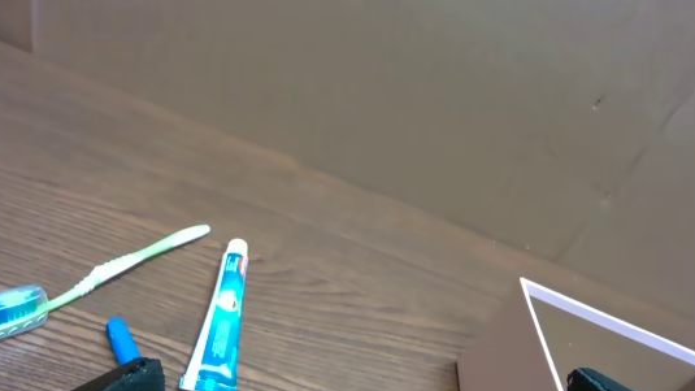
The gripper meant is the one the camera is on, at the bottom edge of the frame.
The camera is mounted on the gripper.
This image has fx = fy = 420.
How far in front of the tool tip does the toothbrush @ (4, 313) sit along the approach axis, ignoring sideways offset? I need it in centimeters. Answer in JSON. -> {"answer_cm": 11.9}
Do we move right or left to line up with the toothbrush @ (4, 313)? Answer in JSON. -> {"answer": "left"}
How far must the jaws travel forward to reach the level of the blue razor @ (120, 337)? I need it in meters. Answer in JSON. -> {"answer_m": 0.129}
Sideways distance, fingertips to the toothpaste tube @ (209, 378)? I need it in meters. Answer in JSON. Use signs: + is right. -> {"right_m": -0.093}
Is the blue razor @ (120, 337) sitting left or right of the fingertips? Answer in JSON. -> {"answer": "left"}
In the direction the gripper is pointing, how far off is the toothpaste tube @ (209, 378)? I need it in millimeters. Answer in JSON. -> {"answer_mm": 122}
